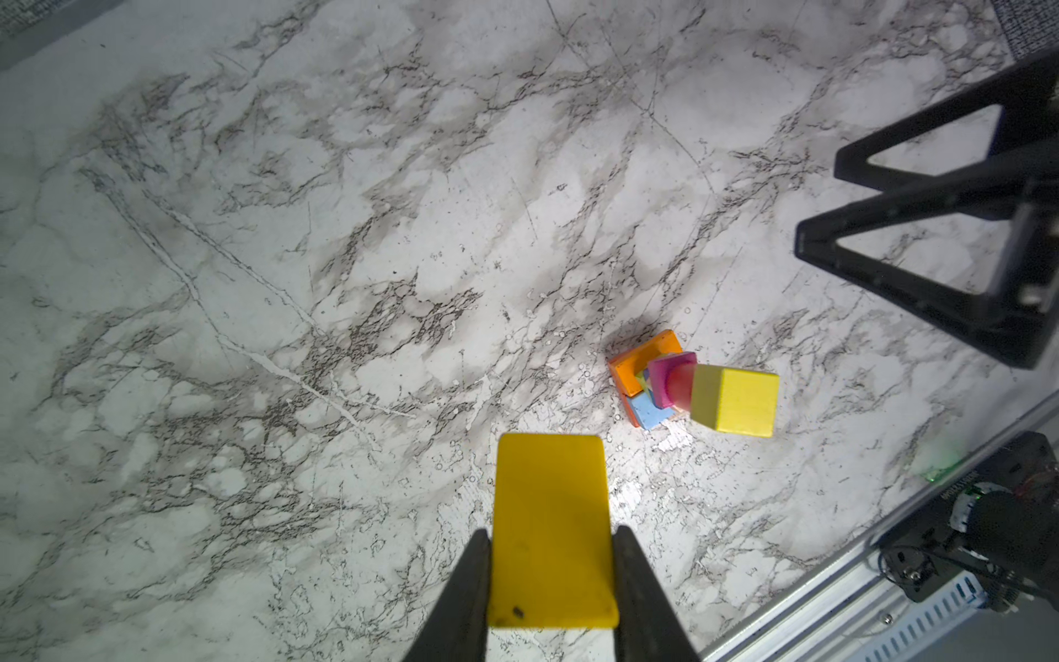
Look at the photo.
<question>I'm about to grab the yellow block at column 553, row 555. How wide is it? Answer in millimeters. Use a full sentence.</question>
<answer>The physical width of the yellow block at column 553, row 555 comes out to 28 millimetres.</answer>
